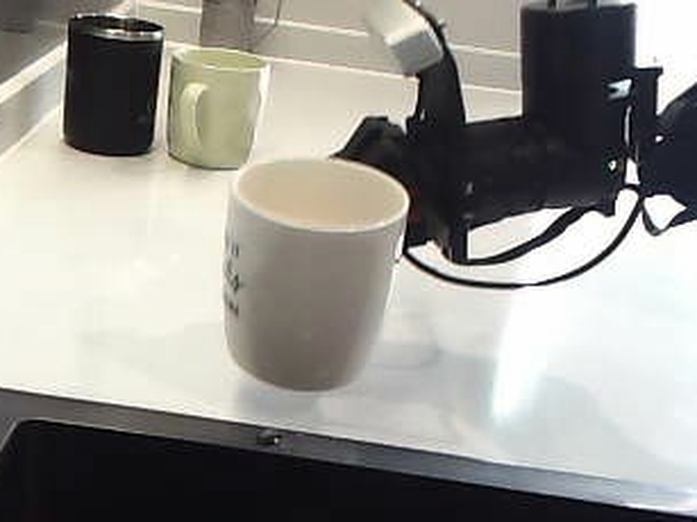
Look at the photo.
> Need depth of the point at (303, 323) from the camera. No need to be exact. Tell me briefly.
Somewhere near 50 cm.
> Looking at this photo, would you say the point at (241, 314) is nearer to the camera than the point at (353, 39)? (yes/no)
yes
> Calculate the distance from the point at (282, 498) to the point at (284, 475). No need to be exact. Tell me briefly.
1 cm
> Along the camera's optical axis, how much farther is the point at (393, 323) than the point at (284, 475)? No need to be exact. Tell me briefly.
It's 19 cm deeper.
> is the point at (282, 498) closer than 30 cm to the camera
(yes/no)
no
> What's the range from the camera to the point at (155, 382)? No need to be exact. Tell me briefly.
Maybe 55 cm.
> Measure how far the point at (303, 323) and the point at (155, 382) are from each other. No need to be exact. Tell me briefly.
Around 10 cm.
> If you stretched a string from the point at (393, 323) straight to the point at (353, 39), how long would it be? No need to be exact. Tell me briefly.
Best guess: 79 cm.
